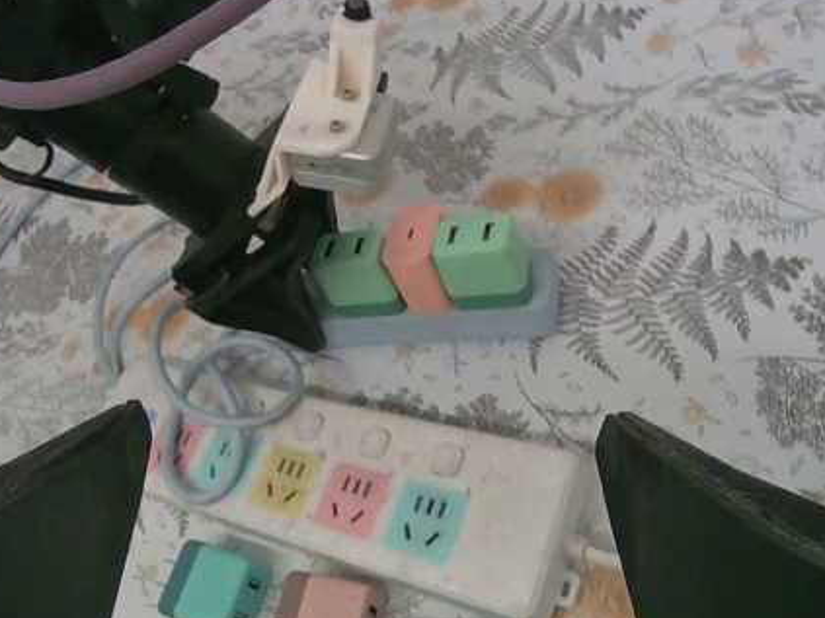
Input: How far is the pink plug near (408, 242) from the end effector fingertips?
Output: 25.6 centimetres
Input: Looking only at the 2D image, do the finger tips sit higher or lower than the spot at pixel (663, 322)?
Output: lower
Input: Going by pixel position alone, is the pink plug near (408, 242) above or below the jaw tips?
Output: above
